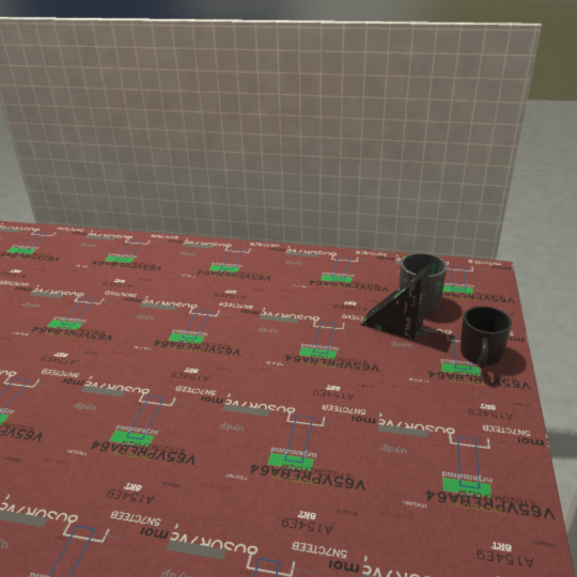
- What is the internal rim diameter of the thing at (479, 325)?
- approximately 3 inches
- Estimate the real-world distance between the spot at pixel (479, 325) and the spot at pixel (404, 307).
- approximately 5 inches
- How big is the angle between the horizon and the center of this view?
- approximately 34 deg
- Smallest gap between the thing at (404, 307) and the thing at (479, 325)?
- approximately 3 inches
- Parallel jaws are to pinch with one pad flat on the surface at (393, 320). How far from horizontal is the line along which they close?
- approximately 0 deg
